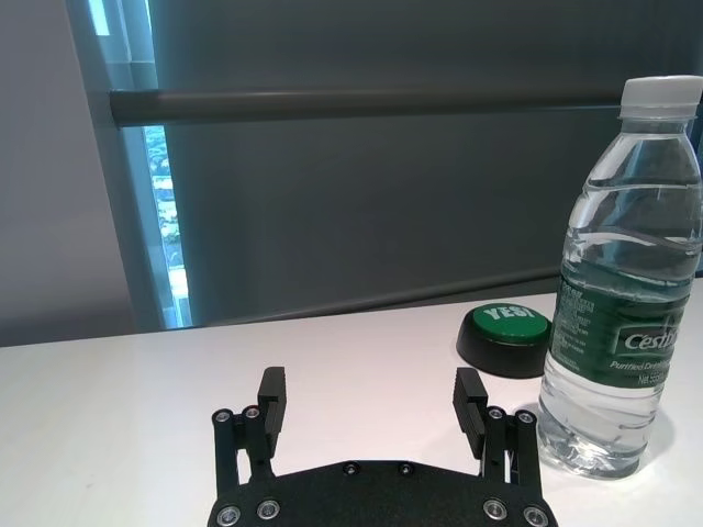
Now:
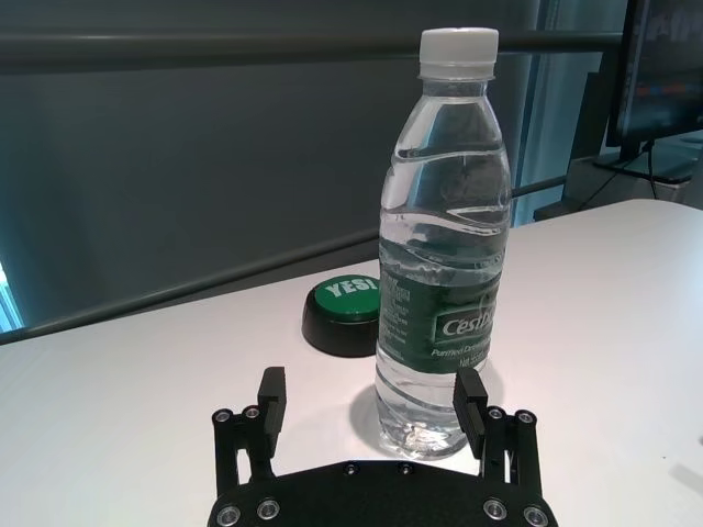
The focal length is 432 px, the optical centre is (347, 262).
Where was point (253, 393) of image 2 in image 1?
[416, 394]
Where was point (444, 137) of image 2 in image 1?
[640, 169]
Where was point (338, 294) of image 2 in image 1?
[497, 317]
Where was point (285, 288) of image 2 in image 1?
[436, 312]
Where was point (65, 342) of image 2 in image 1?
[255, 332]
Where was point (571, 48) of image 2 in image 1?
out of view
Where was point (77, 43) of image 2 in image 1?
[280, 98]
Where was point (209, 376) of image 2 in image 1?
[375, 374]
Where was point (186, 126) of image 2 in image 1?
[345, 168]
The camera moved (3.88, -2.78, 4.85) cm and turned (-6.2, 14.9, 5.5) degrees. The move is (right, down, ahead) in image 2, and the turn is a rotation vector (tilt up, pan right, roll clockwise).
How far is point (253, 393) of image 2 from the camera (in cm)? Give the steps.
Same point in image 1: (416, 394)
Lens distortion: small
Without the rotation = (416, 394) rotated by (6.2, -14.9, -5.5) degrees = (312, 341)
Shift in x = 312 − 253 = 59 px
Pixels from centre = 312 − 347 = -35 px
Depth = (focal length × move right − pixels from centre × move ahead) ÷ shift = (432 × 3.88 − (-35) × 4.85) ÷ 59 = (1676.16 − (-169.75)) ÷ 59 = 1845.91 ÷ 59 = 31.3 cm
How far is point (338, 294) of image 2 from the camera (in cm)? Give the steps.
Same point in image 1: (497, 317)
Lens distortion: small
Without the rotation = (497, 317) rotated by (6.2, -14.9, -5.5) degrees = (381, 260)
Shift in x = 381 − 338 = 43 px
Pixels from centre = 381 − 347 = 34 px
Depth = (focal length × move right − pixels from centre × move ahead) ÷ shift = (432 × 3.88 − 34 × 4.85) ÷ 43 = (1676.16 − 164.9) ÷ 43 = 1511.26 ÷ 43 = 35.1 cm
